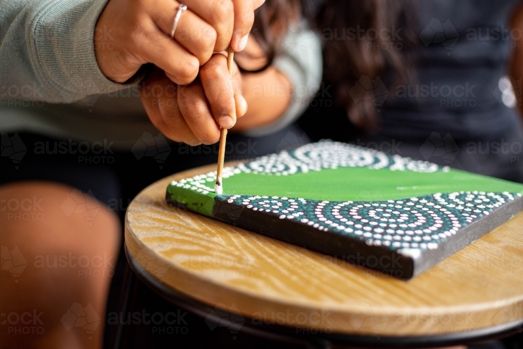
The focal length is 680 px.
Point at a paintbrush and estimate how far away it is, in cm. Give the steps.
Location: (223, 134)
Edges: (217, 193), (230, 47)
Span in the image = sqrt((230 - 217)**2 + (193 - 47)**2) = 147 px
Physical span ~ 10.5 cm
Distance from the camera = focal length * physical span / span in the image = 680 * 10.5 / 147 = 48.6 cm
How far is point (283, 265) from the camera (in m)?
0.422
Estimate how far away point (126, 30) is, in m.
0.454
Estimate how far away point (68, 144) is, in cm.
68.6
